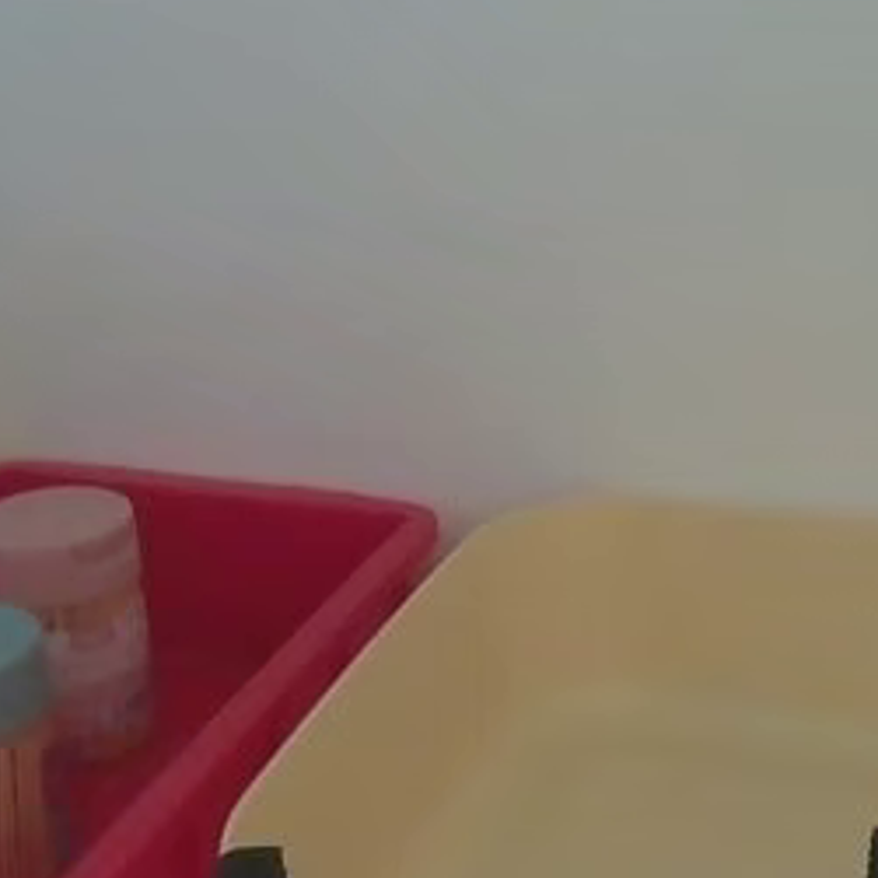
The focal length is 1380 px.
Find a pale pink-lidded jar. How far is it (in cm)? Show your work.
Location: (54, 547)
Opposite edges: (47, 492), (91, 757)
Apparent size = sqrt((91 - 47)**2 + (757 - 492)**2) = 269 px
Actual size ~ 8.6 cm
Depth = focal length * actual size / apparent size = 1380 * 8.6 / 269 = 44.1 cm
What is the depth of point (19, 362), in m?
0.51
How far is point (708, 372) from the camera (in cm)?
43.8
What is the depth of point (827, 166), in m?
0.40
